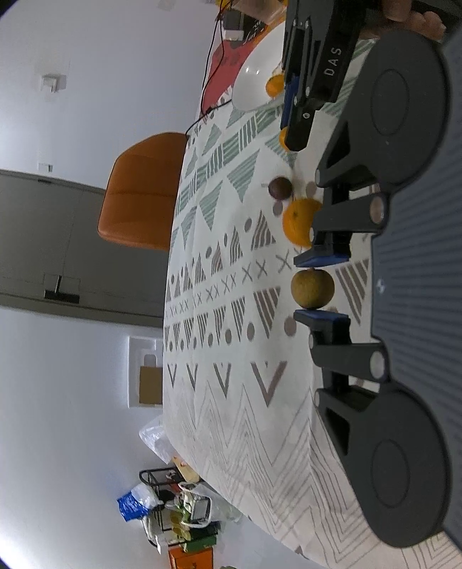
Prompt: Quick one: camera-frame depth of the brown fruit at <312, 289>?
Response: Approx. 0.130 meters

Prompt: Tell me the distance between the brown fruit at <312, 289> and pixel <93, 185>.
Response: Approx. 1.872 meters

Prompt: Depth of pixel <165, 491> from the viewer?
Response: Approx. 1.303 meters

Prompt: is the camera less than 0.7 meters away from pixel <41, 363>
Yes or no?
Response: No

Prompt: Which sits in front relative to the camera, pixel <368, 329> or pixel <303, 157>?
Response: Pixel <368, 329>

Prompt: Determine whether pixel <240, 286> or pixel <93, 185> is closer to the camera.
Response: Pixel <240, 286>

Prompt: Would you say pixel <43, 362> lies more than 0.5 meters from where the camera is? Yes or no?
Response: Yes

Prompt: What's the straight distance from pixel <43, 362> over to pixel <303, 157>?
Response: Approx. 1.646 meters

